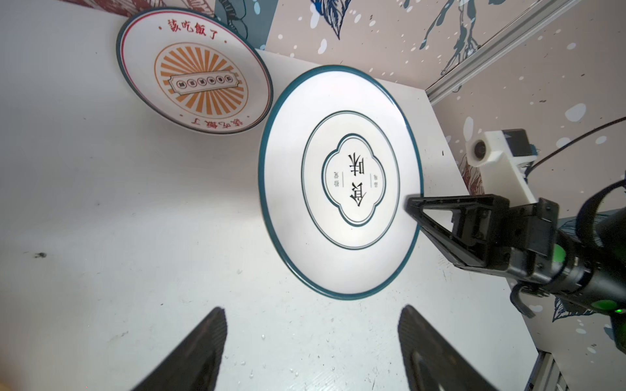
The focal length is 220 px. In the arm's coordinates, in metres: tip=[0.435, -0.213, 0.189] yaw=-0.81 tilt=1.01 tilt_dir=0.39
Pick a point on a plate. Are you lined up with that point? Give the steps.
Plate: pixel (340, 166)
Where the gripper would land if it went straight down: (225, 310)
Offset right in the picture ≈ 0.046 m
Offset up in the picture ≈ 0.101 m
Picture right, in the arm's axes = (cos(yaw), sin(yaw)) = (cos(-0.81), sin(-0.81)) = (0.689, -0.724)
Picture up, in the arm's axes = (-sin(yaw), cos(yaw)) = (0.724, 0.689)
Move = offset right × picture right + offset up × picture up = 0.046 × (0.689, -0.724) + 0.101 × (0.724, 0.689) = (0.105, 0.036) m
Goal = tip + move = (0.435, -0.213) + (0.105, 0.036) = (0.540, -0.177) m
Distance to move = √(0.105² + 0.036²) = 0.111 m
Lined up (within 0.02 m)? 0.111 ≥ 0.02, so no
